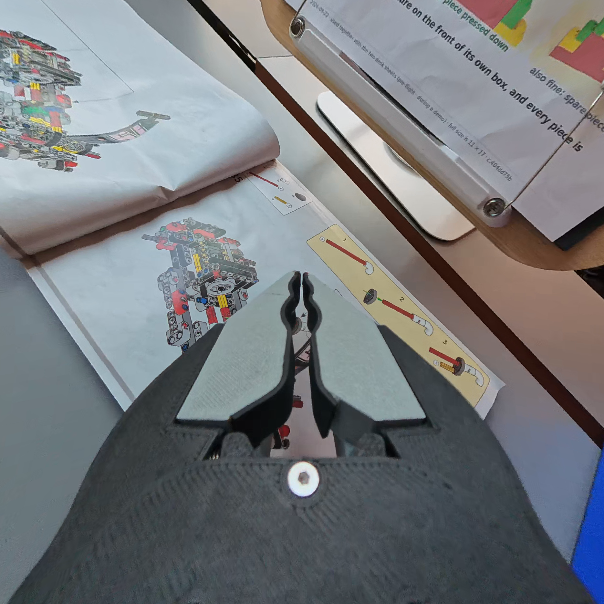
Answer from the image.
Question: Pixel <16, 548> or pixel <476, 189>, farther from camera?
Answer: pixel <476, 189>

Question: What is the distance between the camera and pixel <89, 301> in cm?
Answer: 14.4

Question: Depth comparison between pixel <528, 582> and pixel <2, 523>: which is farther?
Answer: pixel <2, 523>

Question: How far off is pixel <435, 140> from whoever took this picture in cm?
Answer: 18.0

Question: How far does the camera sit from pixel <596, 515> in cm?
Answer: 17.2

Question: How distant is pixel <476, 189> from pixel <435, 140> in cm?
Answer: 4.6

Question: Estimate the true distance between pixel <16, 548> and pixel <596, 515>. In cm, please.
Answer: 31.8

